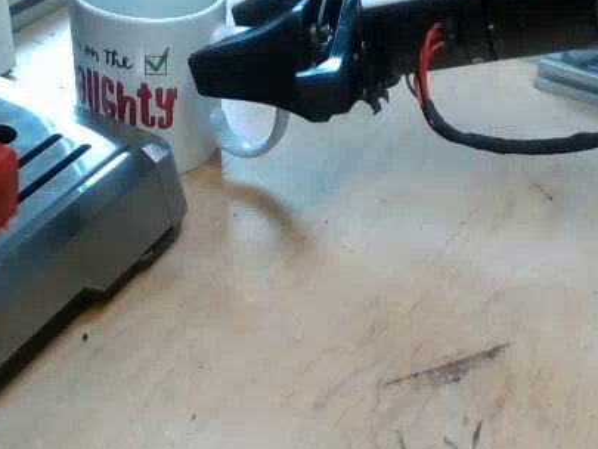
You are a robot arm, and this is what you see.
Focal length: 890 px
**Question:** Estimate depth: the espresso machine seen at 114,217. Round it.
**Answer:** ~39 cm

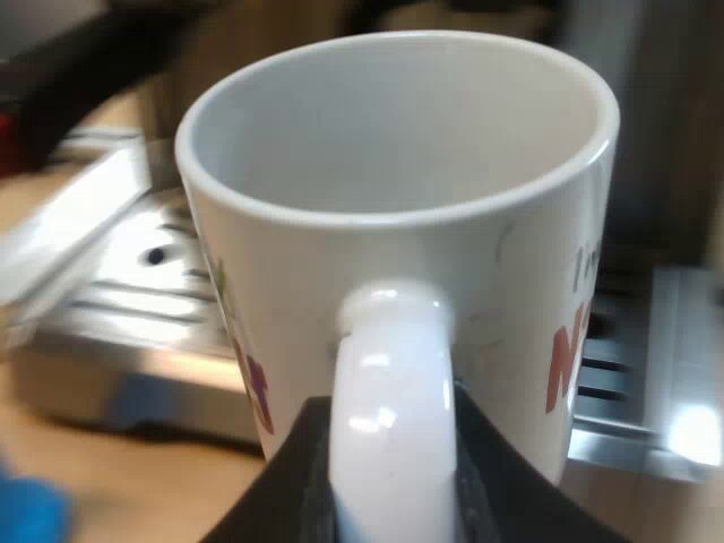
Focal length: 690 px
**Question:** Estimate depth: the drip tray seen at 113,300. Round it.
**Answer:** ~35 cm

